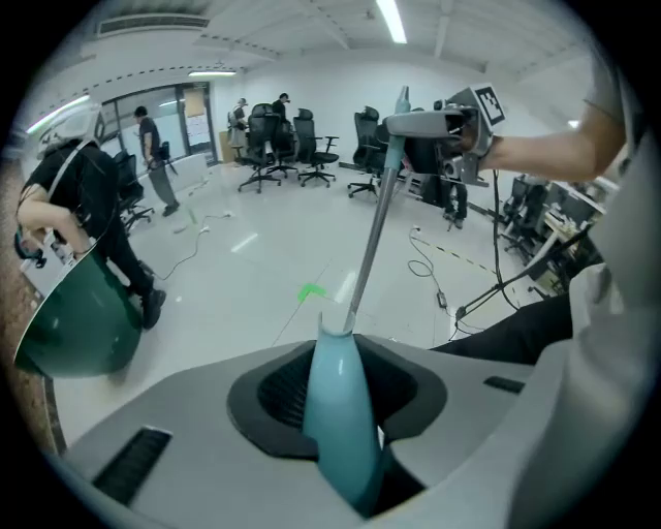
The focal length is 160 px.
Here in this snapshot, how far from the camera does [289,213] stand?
1.584 metres

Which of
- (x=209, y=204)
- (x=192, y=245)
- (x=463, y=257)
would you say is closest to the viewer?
(x=192, y=245)

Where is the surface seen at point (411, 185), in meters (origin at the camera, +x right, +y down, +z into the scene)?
(1.630, -1.550, 2.811)

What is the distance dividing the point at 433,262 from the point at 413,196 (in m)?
1.615

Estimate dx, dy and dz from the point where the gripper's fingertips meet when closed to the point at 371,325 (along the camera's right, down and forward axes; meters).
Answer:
(0.206, 0.304, 0.689)

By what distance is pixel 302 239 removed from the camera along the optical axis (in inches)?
50.79

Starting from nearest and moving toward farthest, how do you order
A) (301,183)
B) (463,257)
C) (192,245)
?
(192,245) → (463,257) → (301,183)

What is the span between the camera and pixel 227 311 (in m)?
0.782

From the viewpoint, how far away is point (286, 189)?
2.083 m

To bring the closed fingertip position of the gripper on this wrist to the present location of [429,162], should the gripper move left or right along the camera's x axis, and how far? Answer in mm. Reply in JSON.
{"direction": "right", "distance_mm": 142}

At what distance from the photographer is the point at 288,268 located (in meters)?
1.052

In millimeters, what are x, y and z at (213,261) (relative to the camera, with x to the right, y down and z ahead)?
(-916, 9, 1029)

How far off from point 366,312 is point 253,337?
627 mm

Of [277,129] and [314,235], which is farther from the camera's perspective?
[277,129]

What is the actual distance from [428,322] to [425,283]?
31.5 cm

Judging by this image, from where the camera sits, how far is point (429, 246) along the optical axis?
1.370 metres

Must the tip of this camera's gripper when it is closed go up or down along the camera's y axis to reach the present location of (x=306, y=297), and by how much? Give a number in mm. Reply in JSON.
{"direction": "down", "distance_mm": 163}

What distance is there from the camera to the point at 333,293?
36.70 inches

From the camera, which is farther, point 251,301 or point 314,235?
point 314,235

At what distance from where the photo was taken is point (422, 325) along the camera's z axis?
0.806 meters

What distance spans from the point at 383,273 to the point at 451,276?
2.055 feet

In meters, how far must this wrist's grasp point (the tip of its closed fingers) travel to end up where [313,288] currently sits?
0.856

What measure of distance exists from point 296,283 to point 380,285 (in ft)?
1.798

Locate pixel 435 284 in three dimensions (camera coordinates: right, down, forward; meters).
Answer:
(0.772, 0.179, 1.033)

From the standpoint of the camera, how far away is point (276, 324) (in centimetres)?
76.7

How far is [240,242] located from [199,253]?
37.0cm

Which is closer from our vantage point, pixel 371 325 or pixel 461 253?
pixel 371 325
